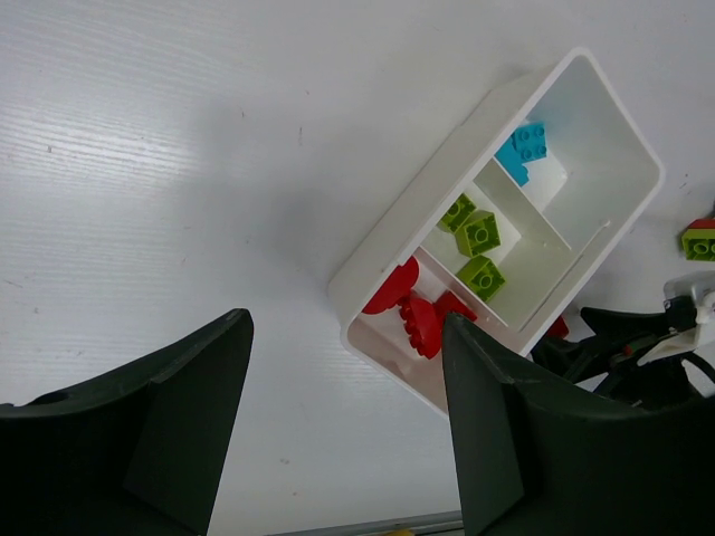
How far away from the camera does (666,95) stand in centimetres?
44.8

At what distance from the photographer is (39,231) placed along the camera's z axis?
30.7cm

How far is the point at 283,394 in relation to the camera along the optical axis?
1.300 feet

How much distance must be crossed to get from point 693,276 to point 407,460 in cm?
30.9

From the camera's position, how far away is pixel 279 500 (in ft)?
1.39

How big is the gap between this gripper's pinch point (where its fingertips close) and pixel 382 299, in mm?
214

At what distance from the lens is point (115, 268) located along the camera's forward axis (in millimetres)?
328

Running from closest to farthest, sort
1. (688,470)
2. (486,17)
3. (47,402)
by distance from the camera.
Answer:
(688,470) < (47,402) < (486,17)

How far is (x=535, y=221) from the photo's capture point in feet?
1.23

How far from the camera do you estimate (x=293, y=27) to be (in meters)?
0.32

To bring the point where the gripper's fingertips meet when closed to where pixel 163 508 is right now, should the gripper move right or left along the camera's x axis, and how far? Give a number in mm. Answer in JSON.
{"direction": "left", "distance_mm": 33}

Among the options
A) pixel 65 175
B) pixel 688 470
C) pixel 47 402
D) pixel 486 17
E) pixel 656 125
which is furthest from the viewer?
pixel 656 125

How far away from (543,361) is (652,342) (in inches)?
4.07

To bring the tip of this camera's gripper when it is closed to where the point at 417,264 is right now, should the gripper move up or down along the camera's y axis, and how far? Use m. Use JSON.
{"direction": "up", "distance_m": 0.023}

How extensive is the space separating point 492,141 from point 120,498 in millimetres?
291

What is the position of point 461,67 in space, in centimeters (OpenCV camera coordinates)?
(8.9, -17.5, 37.2)

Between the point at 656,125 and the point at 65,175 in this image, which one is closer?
the point at 65,175

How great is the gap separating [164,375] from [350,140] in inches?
11.82

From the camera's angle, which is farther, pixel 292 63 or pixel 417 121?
pixel 417 121

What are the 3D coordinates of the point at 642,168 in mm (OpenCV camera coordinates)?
(234, -85, 356)

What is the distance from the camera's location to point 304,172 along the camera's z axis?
35.3cm

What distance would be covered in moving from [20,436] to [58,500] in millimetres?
17

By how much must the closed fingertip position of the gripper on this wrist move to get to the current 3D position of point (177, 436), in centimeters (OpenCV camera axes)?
(-3.2, 1.8, -5.7)

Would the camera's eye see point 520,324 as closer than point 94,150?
No

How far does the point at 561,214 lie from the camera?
410 mm

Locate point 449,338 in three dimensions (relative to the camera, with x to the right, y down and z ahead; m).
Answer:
(0.027, 0.020, 0.129)

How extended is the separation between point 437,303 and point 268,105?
0.22m
